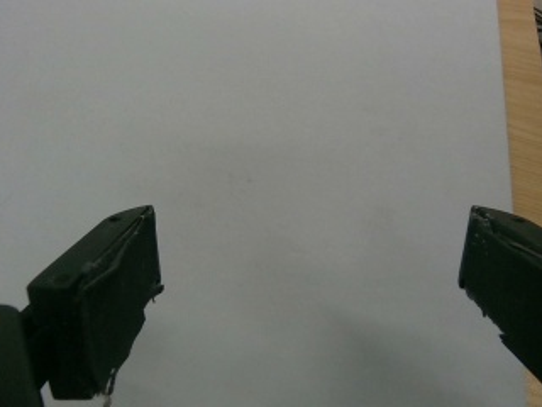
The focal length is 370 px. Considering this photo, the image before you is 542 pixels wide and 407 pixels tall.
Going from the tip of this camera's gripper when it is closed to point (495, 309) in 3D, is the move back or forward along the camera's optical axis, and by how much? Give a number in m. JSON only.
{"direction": "back", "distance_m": 0.030}

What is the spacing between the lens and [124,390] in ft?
0.40

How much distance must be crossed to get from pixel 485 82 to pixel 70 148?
0.22 m

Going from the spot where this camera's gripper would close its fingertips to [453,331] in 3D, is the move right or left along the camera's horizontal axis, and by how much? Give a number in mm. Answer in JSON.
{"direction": "right", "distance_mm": 57}

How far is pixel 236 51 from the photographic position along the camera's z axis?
213 millimetres

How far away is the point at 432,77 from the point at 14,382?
22.5cm

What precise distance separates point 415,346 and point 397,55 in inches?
6.51

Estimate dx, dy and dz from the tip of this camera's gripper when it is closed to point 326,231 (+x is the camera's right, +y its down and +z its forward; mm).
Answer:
(12, 5, 42)

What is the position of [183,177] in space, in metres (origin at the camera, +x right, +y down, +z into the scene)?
(-0.039, -0.012, 0.165)

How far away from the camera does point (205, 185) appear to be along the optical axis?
0.535 ft

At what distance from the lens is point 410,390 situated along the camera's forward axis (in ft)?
0.41

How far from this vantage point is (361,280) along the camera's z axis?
144 mm

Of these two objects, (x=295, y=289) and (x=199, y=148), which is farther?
(x=199, y=148)

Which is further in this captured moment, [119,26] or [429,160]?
[119,26]

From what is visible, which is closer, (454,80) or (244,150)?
(244,150)

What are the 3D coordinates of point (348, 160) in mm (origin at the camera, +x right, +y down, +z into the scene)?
(37, -20, 174)

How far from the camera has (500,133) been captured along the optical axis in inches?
7.42

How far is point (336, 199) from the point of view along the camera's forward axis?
16.2cm

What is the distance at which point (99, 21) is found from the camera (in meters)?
0.23

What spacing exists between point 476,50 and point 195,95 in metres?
0.17

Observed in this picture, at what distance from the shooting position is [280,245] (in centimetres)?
15.0

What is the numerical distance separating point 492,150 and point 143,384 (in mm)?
186

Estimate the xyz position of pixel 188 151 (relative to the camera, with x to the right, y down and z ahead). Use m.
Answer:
(-0.038, -0.024, 0.173)

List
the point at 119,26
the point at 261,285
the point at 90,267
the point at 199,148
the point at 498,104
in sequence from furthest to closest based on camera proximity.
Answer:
1. the point at 119,26
2. the point at 498,104
3. the point at 199,148
4. the point at 261,285
5. the point at 90,267

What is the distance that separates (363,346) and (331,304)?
0.73 inches

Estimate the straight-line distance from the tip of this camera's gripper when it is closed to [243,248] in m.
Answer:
0.04

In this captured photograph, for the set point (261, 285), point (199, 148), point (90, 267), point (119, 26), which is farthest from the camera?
point (119, 26)
